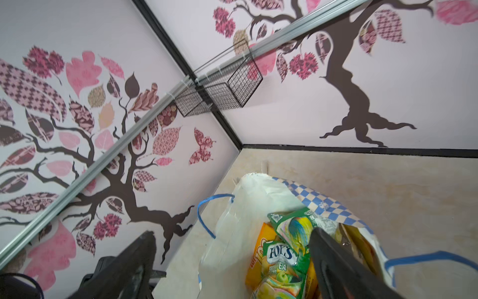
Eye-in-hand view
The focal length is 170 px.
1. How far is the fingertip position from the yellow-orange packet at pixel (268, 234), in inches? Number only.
14.4
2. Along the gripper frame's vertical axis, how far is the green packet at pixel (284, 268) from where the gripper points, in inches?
down: 9.4
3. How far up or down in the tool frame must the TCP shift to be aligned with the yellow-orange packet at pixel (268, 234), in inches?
down: 11.2
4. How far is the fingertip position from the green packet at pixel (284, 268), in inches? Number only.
11.1
